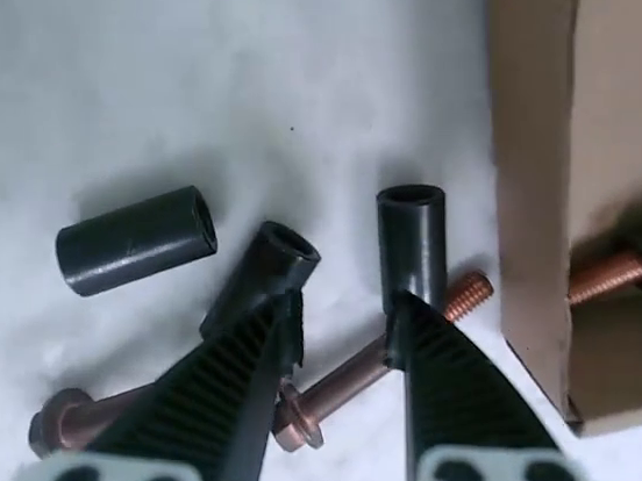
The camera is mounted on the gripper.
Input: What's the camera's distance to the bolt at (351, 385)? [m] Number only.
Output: 0.165
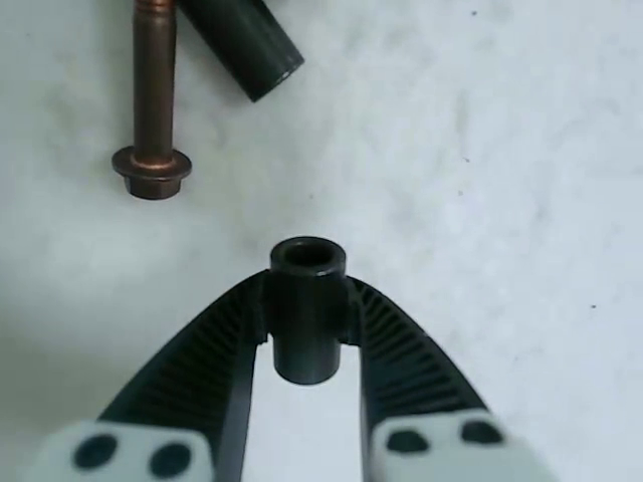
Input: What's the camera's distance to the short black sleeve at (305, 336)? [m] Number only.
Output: 0.122
